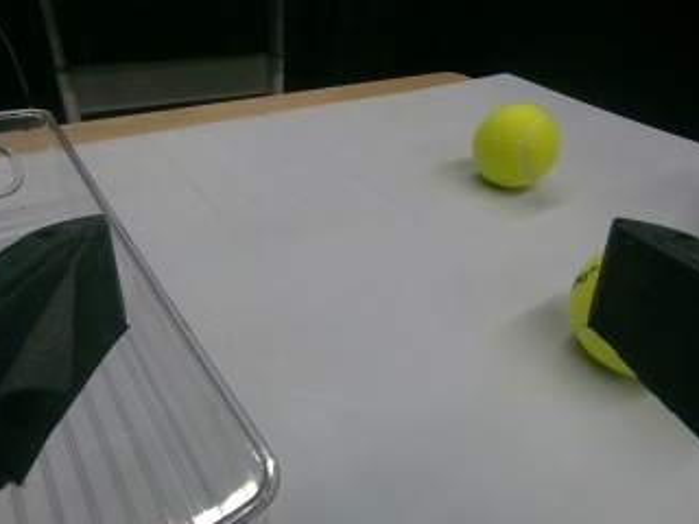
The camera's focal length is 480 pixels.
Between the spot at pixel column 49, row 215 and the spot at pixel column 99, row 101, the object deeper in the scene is the spot at pixel column 99, row 101.
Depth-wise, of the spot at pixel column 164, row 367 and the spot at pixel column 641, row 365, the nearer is the spot at pixel column 641, row 365.
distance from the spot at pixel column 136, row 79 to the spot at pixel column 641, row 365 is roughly 172.4 centimeters
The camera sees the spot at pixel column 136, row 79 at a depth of 151.3 centimeters.
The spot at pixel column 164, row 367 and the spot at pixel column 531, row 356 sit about 18.1 centimeters from each other.
